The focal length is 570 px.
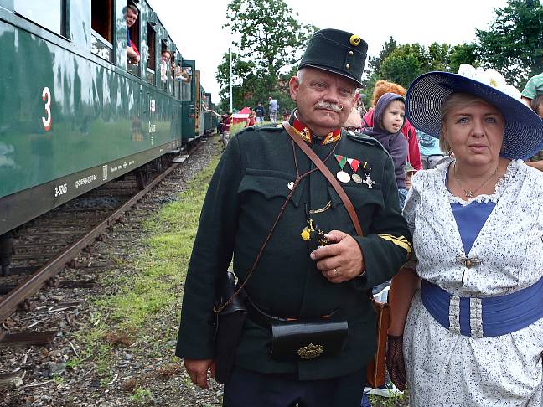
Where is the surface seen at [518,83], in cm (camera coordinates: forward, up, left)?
(3338, 710, -1458)

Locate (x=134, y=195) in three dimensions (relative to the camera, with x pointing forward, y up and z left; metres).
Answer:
(10.33, 0.14, 2.48)

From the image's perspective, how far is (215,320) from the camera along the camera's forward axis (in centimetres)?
200

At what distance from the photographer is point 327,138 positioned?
2027 mm

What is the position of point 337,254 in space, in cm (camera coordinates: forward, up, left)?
(180, -16, -21)

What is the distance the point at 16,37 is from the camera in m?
3.70

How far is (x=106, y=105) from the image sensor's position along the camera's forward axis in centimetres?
608

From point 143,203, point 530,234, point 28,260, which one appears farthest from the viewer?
point 143,203

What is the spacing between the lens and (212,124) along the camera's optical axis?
112ft

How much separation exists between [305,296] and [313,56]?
0.82 m

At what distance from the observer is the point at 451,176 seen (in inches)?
81.2

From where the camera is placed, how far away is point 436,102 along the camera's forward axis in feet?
7.22

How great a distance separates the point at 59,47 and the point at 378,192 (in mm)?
3492

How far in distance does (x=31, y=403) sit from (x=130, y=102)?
4828 mm

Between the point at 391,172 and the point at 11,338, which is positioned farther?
the point at 11,338

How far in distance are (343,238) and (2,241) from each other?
370cm

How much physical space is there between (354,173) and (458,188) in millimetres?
376

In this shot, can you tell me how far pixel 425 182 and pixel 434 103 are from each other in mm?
346

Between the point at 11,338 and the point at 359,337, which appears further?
the point at 11,338

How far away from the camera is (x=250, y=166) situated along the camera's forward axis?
195cm

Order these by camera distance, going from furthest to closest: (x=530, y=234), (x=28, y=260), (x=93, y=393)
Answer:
(x=28, y=260)
(x=93, y=393)
(x=530, y=234)

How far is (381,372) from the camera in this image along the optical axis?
213 centimetres
